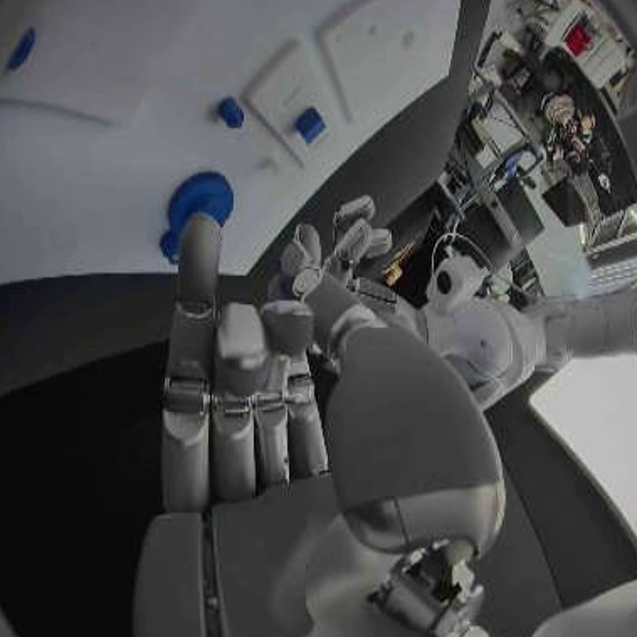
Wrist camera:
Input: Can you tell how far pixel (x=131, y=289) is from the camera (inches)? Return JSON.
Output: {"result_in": 7.9}
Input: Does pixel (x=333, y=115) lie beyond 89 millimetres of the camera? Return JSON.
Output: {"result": true}
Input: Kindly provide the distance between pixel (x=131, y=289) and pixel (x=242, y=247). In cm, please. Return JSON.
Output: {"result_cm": 14.8}
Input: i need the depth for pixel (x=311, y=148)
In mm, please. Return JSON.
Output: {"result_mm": 222}
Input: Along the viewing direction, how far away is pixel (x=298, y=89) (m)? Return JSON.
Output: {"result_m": 0.149}
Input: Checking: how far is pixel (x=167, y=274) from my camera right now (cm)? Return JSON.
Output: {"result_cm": 22.9}
